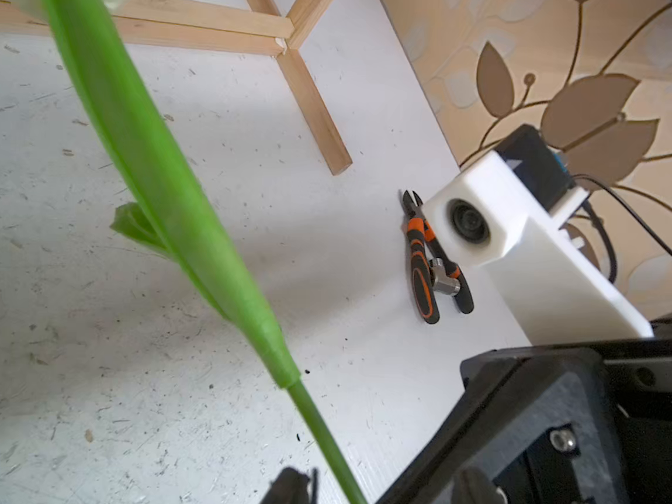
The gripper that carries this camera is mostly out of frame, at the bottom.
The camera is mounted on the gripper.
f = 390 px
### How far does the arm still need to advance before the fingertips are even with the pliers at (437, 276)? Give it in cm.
32.9

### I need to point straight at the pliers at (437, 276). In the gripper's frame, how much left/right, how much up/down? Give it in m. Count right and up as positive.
0.061, -0.124

